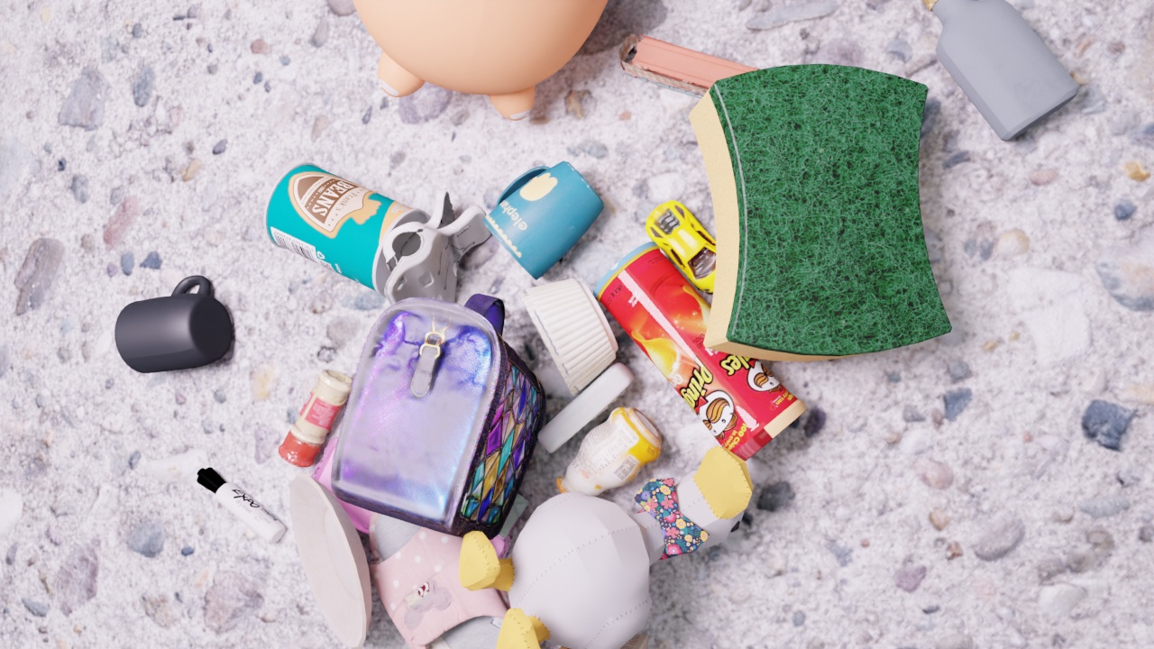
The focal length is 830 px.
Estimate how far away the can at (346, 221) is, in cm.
88.4
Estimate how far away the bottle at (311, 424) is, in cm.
91.4
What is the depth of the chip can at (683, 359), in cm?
78.6
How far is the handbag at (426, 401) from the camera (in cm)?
76.7
